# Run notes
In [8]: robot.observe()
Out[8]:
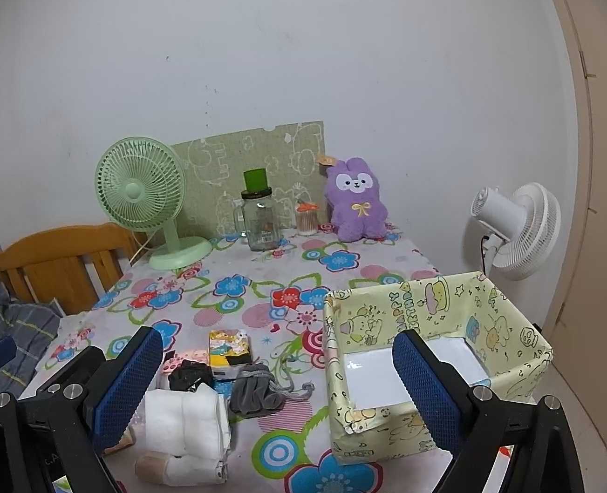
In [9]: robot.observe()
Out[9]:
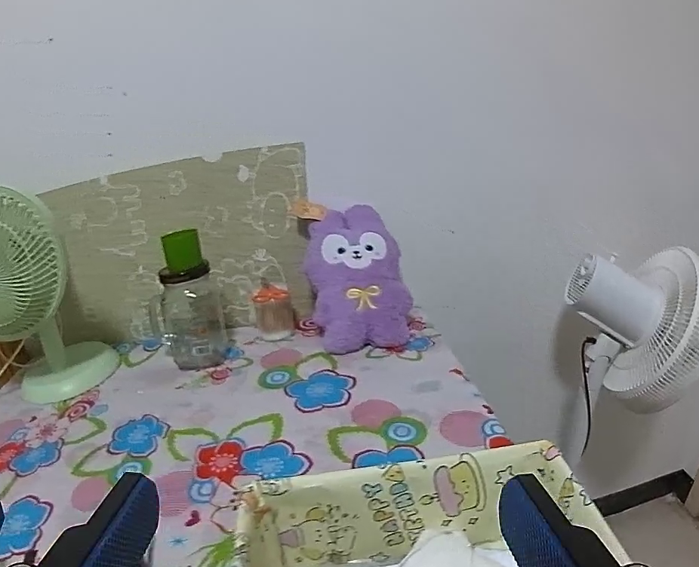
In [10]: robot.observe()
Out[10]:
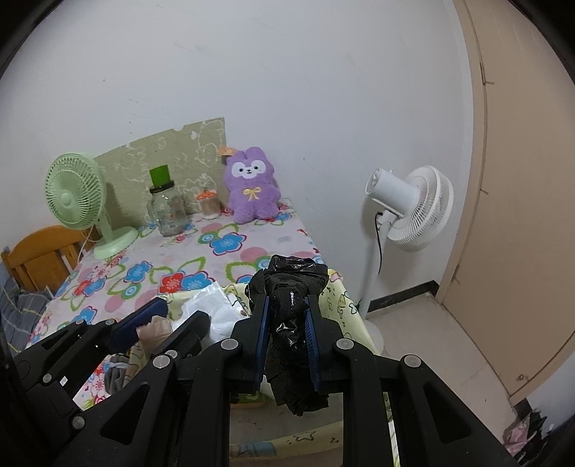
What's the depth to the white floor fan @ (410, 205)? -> Measured from the camera, the white floor fan @ (410, 205) is 57.7 cm away.
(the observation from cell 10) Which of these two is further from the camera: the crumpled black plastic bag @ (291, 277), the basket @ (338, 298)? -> Of the crumpled black plastic bag @ (291, 277) and the basket @ (338, 298), the one farther from the camera is the basket.
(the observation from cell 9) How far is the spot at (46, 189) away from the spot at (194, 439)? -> From the spot at (46, 189) to the spot at (194, 439) it is 50.3 cm.
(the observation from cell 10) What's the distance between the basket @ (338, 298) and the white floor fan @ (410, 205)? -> As the crow flies, the basket @ (338, 298) to the white floor fan @ (410, 205) is 52.9 cm.
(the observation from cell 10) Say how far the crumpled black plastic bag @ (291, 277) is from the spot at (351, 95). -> As the crow flies, the crumpled black plastic bag @ (291, 277) to the spot at (351, 95) is 68.9 cm.
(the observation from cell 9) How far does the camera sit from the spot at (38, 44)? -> The photo places the spot at (38, 44) at a depth of 56.5 cm.
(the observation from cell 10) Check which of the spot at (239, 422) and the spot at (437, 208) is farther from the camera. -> As for the spot at (239, 422) and the spot at (437, 208), the farther away is the spot at (437, 208).
